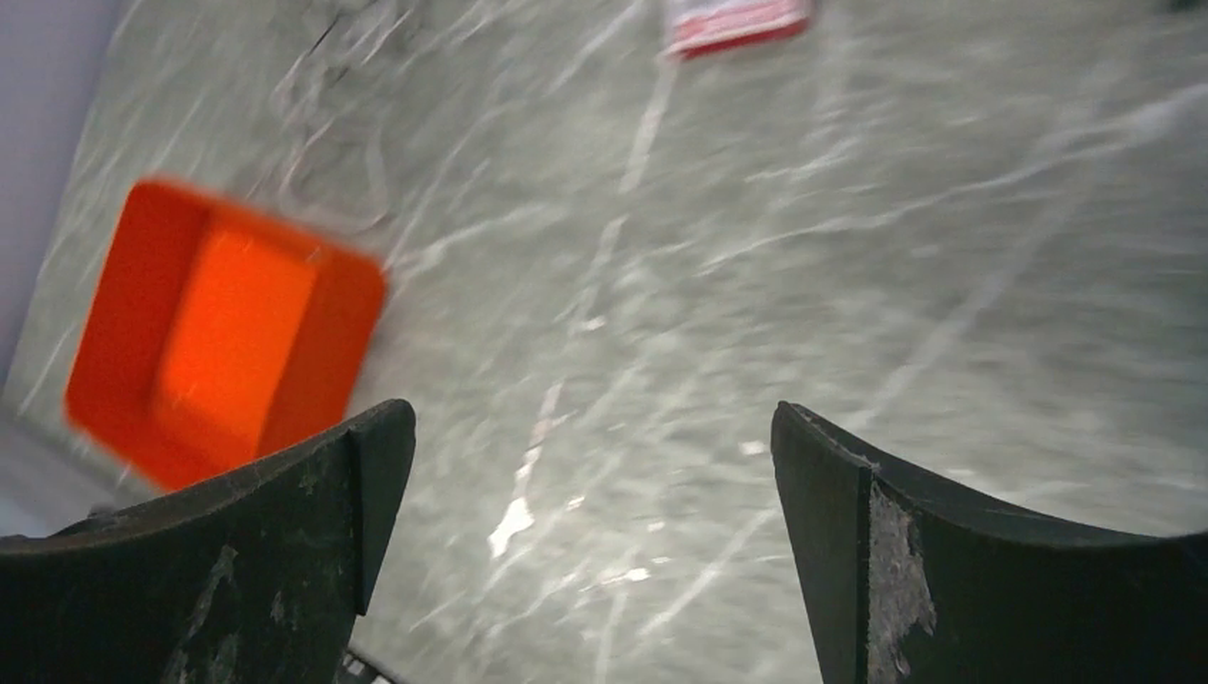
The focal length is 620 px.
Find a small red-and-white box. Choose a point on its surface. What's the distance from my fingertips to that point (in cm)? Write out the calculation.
Where the fingertips would meet: pixel (591, 417), depth ≈ 14.9 cm
Small red-and-white box: pixel (694, 29), depth ≈ 33.5 cm
Forward = object depth − fingertip depth = 33.5 − 14.9 = 18.6 cm
Right of the fingertips ≈ 4.9 cm
Down from the fingertips ≈ -18.7 cm
Straight-line distance = √(forward² + right² + down²) = √(18.6² + 4.9² + (-18.7)²) = 26.8 cm
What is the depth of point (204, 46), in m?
0.49
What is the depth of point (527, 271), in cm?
37.6
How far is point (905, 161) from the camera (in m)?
0.31
